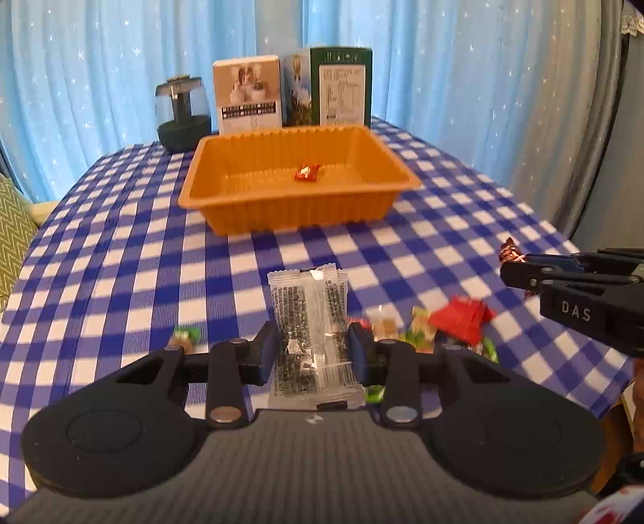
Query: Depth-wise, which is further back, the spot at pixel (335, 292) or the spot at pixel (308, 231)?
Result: The spot at pixel (308, 231), it's more distant.
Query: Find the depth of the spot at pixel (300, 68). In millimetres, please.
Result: Roughly 502 mm.
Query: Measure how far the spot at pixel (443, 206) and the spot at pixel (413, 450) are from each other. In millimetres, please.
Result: They're about 417 mm apart.
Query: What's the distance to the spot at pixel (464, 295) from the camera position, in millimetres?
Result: The camera is 280 mm from the spot at pixel (464, 295).
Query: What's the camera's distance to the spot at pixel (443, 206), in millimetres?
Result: Around 411 mm.
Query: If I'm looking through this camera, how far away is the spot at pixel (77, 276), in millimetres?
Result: 293 mm from the camera.
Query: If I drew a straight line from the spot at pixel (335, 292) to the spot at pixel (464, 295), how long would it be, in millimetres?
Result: Best guess: 184 mm.
